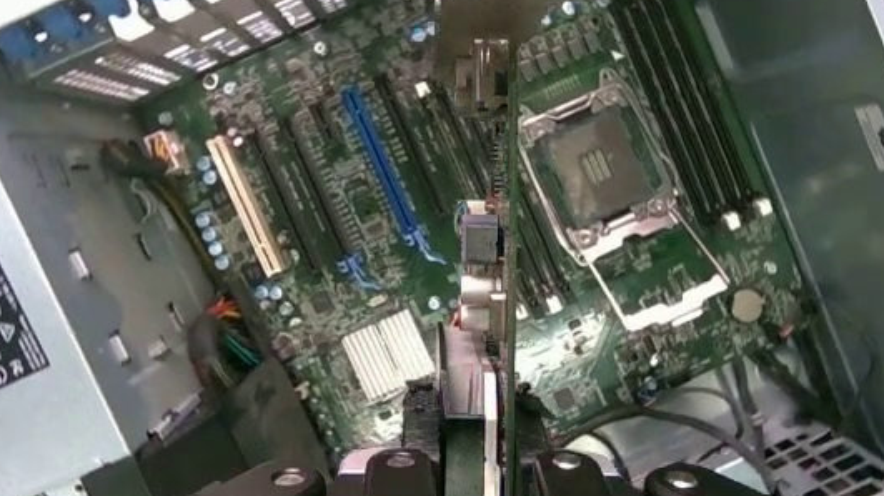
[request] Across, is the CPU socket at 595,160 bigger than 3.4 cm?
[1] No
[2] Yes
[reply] 2
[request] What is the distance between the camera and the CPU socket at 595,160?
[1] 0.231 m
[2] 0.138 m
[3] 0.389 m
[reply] 3
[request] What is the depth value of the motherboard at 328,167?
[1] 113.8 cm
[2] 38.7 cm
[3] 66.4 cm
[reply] 2
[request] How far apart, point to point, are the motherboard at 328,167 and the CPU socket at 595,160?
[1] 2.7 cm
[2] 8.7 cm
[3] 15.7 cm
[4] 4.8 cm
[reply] 3
